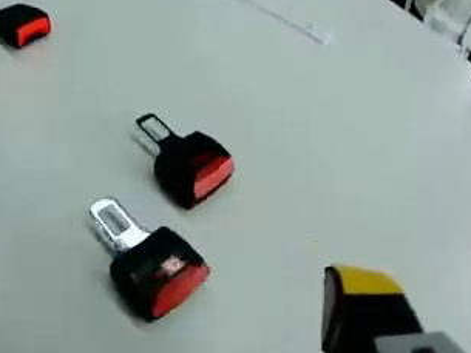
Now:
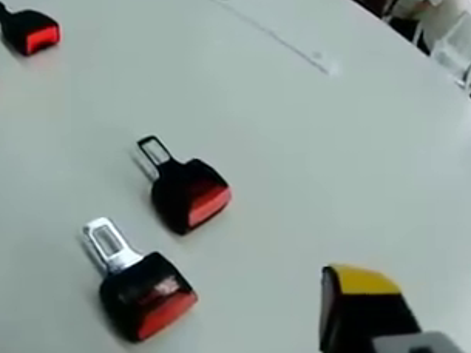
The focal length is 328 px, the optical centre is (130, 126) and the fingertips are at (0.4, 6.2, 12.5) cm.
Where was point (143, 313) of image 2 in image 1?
[156, 290]
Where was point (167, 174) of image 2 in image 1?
[168, 149]
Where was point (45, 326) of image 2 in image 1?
[55, 309]
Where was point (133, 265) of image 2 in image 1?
[141, 243]
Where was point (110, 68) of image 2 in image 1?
[103, 54]
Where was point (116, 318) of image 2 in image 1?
[128, 297]
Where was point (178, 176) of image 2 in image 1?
[180, 150]
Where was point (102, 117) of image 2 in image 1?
[98, 102]
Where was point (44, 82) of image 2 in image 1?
[37, 73]
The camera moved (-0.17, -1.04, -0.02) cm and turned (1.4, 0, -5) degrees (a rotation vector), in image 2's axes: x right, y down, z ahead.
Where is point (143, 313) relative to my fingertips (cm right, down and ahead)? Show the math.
In image 1: (156, 290)
Lens distortion: too large to triangulate
Depth by eye ≈ 16.7 cm
Right of the camera ≈ 0.7 cm
Down from the camera ≈ 10.8 cm
Offset = (right, down, depth) - fingertips = (0.7, 10.8, 16.7) - (0.4, 6.2, 12.5) = (0.3, 4.6, 4.2) cm
If I closed now, would that point be between the fingertips? no
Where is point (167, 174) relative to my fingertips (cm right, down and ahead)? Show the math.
In image 1: (168, 149)
Lens distortion: small
Corrected for the turn = (168, 149) rotated by (-1.4, 0, 5) degrees = (166, 160)
Shift in y = 160 - 174 = -14 px
Pixels from centre = 160 - 126 = 34 px
Depth = (focal length × move down - pixels from centre × move ahead) / shift = (328 × (-1.04) - 34 × (-0.02)) / (-14) = (-341.12 - (-0.68)) / (-14) = -340.44 / (-14) = 24.3 cm
Right of the camera = (x - centre x) × depth / focal length = (167 - 130) × 24.3 / 328 = 2.7 cm
Down from the camera = (y - centre y) × depth / focal length = (174 - 126) × 24.3 / 328 = 3.6 cm
Offset = (right, down, depth) - fingertips = (2.7, 3.6, 24.3) - (0.4, 6.2, 12.5) = (2.3, -2.6, 11.8) cm
If I closed now, would that point be between the fingertips? no
